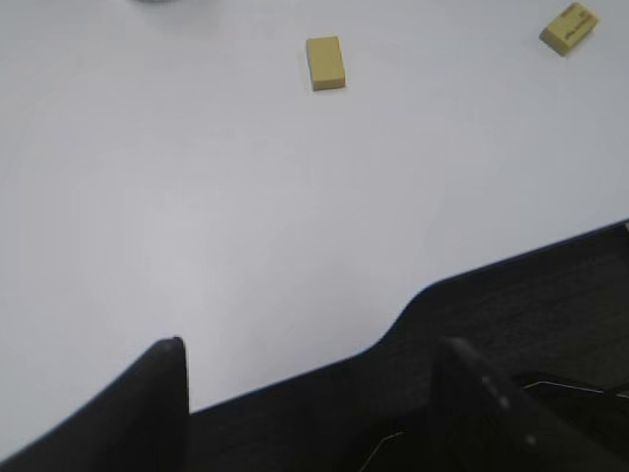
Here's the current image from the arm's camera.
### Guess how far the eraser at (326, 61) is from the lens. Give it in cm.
about 37.0 centimeters

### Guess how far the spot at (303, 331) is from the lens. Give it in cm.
about 32.3 centimeters

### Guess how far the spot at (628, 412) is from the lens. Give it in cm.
about 88.1 centimeters

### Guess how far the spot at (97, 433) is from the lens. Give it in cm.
about 8.1 centimeters

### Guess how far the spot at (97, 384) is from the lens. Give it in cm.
about 30.8 centimeters

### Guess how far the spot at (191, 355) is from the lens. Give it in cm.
about 31.6 centimeters

